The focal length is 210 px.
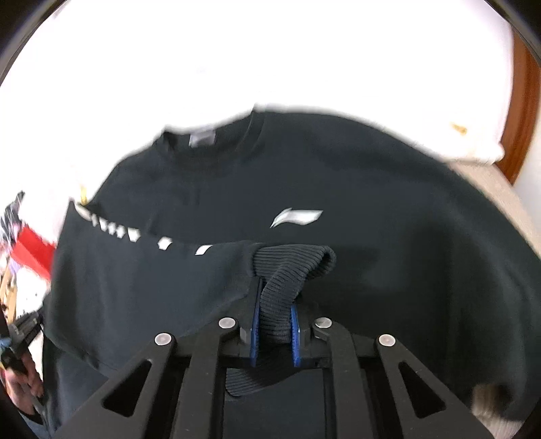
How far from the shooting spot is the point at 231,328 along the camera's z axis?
73 millimetres

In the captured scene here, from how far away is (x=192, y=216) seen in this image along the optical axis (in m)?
0.236

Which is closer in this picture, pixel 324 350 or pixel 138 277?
pixel 324 350

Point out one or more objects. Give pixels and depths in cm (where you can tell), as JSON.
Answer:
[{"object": "white chest logo", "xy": [296, 216], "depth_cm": 20.7}, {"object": "wooden headboard", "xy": [521, 111]}, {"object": "ribbed sleeve cuff", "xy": [291, 263]}, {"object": "white pillow", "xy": [473, 145]}, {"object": "sweatshirt", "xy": [372, 189], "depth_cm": 20.4}]

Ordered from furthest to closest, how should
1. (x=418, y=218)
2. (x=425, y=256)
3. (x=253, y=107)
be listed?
(x=253, y=107), (x=418, y=218), (x=425, y=256)

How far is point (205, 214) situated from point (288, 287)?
172 millimetres

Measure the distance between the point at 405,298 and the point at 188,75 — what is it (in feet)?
1.176

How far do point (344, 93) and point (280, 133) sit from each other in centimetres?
10.7

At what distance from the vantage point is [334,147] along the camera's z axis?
0.228 m

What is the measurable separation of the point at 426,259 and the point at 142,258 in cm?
29.2

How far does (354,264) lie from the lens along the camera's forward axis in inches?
6.28

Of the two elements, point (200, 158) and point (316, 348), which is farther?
point (200, 158)

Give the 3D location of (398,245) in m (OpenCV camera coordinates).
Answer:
(0.109, 0.013, 0.159)

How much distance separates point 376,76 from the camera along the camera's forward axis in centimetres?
19.4

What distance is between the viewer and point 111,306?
17.0cm

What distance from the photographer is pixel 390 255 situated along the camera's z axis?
0.512 ft

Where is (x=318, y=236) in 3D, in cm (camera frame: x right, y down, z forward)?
(4.0, 0.6, 18.5)

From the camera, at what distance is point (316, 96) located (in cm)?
23.3
